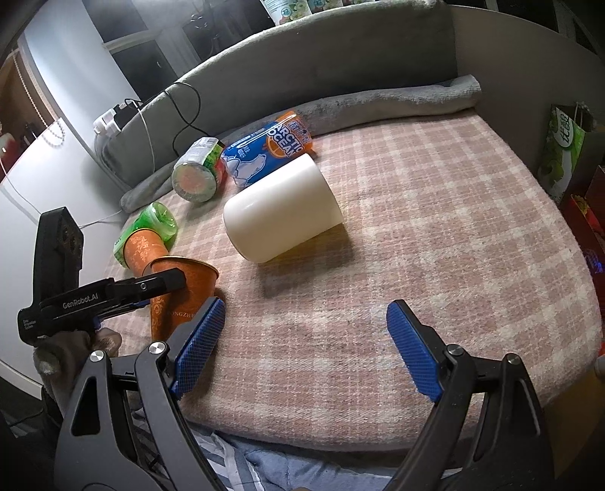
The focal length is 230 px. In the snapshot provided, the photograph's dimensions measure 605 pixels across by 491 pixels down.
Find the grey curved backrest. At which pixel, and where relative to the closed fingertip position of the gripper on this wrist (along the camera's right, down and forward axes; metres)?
(302, 52), offset (-0.002, -0.330, 0.151)

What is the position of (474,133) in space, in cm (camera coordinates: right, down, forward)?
(23.5, -14.5, 23.1)

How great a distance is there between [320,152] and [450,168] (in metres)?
0.183

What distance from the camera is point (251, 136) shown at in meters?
0.298

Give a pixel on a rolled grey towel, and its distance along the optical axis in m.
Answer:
(397,100), 0.277 m

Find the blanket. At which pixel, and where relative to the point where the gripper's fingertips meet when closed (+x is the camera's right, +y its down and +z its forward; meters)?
[453, 226], offset (0.134, -0.047, 0.048)

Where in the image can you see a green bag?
(563, 143)

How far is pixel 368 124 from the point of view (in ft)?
1.071

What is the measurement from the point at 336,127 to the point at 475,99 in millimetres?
237

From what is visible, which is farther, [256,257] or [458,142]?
[458,142]

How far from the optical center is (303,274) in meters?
0.210

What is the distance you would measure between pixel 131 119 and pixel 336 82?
0.449 metres

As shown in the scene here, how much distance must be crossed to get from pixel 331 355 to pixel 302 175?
142 millimetres

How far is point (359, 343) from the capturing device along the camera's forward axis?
0.155m

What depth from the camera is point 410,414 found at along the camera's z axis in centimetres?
10.9

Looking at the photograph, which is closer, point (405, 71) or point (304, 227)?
point (304, 227)

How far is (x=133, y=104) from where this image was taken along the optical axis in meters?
0.361

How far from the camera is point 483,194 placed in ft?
0.594

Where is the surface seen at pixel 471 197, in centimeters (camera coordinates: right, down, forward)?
(16.7, -4.1, 18.5)

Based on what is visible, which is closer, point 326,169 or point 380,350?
point 380,350

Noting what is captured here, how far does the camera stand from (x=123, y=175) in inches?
19.17
